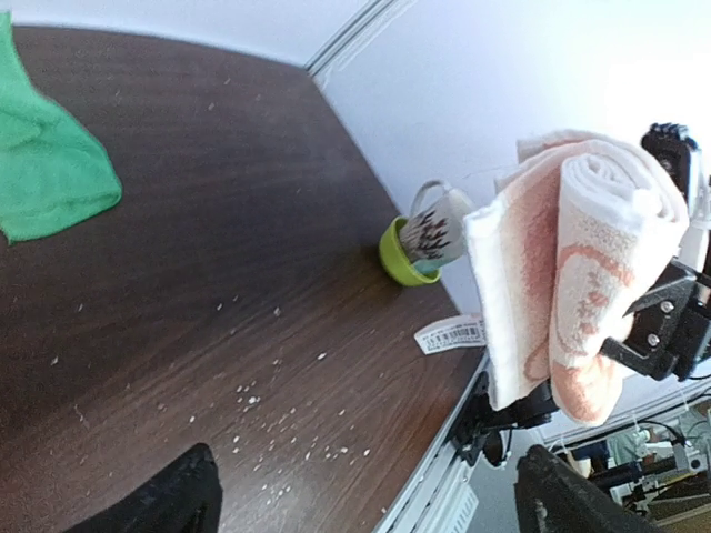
If the green towel at pixel (58,178) stays put, which way does the pinkish-beige towel at pixel (583,227) go to reach it, right or left? Left
So to get the pinkish-beige towel at pixel (583,227) to the green towel at pixel (58,178), are we moving it closer to the camera or farther from the camera? Farther
Avoiding the green towel at pixel (58,178): gripper up or down in frame? Down
